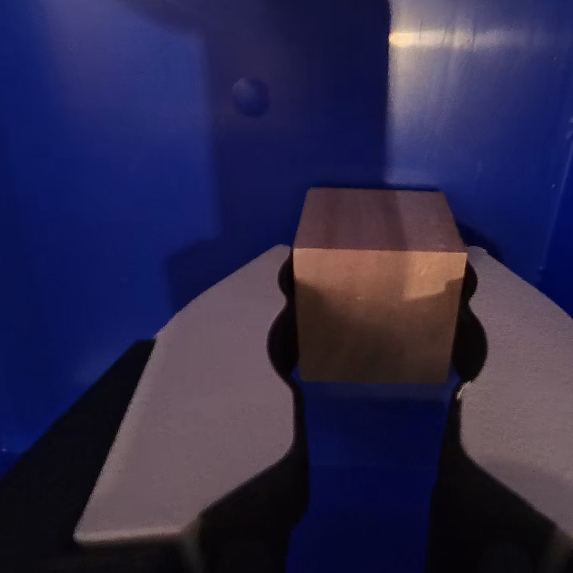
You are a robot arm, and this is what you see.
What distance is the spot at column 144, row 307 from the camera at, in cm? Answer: about 17.1 centimeters
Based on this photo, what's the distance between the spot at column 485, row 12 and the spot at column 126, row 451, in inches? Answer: about 5.0 inches
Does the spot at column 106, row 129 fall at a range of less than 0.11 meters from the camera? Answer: no
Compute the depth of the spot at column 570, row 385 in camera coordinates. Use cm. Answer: about 7.6 centimeters
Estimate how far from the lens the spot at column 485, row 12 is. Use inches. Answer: about 4.7 inches
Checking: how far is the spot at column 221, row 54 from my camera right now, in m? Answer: about 0.136 meters
